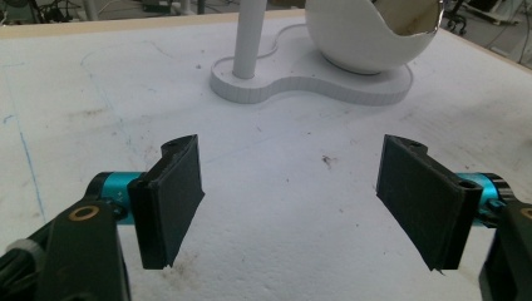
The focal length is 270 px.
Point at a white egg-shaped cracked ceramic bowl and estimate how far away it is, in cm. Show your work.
Location: (370, 34)
Edges: (311, 36), (433, 36)
Span in the image = 433 − 311 = 122 px
Physical span ≈ 11.5 cm
Distance = focal length × physical span ÷ span in the image = 270 × 11.5 ÷ 122 = 25.5 cm
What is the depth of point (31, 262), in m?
0.06
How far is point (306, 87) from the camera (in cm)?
27.6
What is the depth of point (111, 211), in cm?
6.8
